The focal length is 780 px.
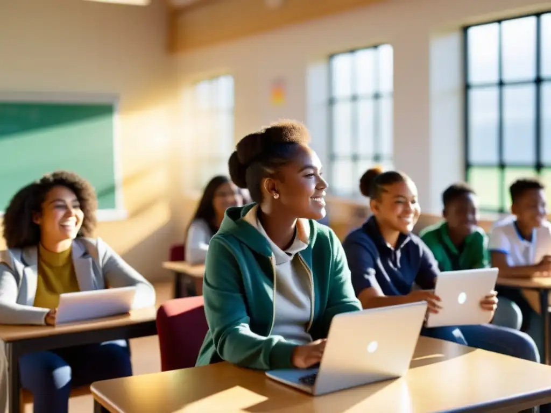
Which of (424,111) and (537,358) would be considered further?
(424,111)

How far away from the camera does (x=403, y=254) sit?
3.23 meters

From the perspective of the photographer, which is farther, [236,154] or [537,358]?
[537,358]

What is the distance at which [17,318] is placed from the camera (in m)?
2.92

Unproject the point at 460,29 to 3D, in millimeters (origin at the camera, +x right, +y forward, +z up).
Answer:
(1354, 5688, 1299)

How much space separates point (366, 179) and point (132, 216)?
4.88m

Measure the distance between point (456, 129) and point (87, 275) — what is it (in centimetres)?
334

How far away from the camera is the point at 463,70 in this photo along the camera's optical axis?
573 centimetres

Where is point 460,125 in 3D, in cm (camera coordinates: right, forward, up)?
(138, 578, 61)

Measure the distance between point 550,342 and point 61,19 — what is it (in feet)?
20.2

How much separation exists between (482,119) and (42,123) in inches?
182

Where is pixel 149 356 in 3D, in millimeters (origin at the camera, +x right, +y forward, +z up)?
(-864, 5316, -1030)

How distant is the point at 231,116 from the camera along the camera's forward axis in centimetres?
845

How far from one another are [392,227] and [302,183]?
106cm

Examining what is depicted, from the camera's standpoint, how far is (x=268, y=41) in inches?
293

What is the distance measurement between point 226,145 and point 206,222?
3333 mm

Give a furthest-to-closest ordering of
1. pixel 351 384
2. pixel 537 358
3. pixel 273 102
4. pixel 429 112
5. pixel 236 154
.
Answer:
pixel 273 102
pixel 429 112
pixel 537 358
pixel 236 154
pixel 351 384

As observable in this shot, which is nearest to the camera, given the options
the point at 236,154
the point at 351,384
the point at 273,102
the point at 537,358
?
the point at 351,384

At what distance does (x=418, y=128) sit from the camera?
581 centimetres

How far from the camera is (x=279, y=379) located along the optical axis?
192 centimetres

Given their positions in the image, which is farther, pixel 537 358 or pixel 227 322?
pixel 537 358

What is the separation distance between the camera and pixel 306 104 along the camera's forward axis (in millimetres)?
7016

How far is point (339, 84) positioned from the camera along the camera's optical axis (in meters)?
7.02
